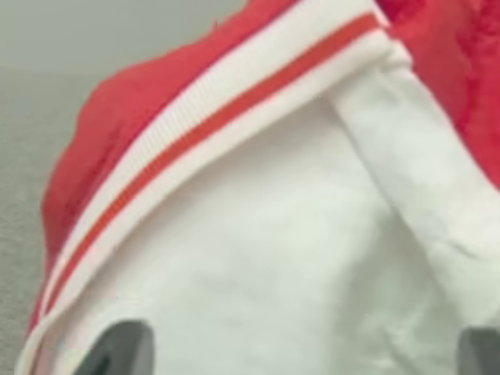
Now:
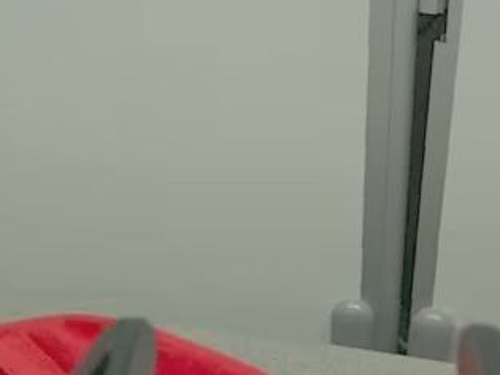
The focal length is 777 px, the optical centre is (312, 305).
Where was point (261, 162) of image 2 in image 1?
out of view
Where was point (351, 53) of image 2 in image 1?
out of view
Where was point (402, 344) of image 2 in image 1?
out of view
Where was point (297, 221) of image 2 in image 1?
out of view
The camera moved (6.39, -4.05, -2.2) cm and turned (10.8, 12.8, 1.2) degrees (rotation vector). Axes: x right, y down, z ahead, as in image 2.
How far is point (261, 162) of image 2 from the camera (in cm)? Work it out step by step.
Match in image 1: out of view, so can't triangulate
Depth by eye ≈ 64.4 cm
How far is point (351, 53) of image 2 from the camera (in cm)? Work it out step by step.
Match in image 1: out of view, so can't triangulate
Depth by eye ≈ 58.7 cm
